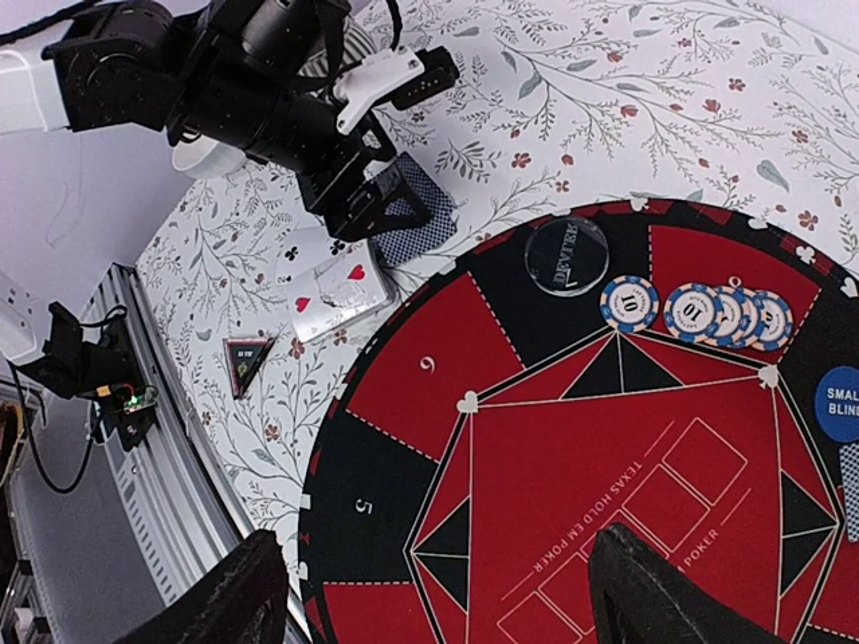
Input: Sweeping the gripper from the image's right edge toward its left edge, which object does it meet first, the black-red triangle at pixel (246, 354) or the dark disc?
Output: the dark disc
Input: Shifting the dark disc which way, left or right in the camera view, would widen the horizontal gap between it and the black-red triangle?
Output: right
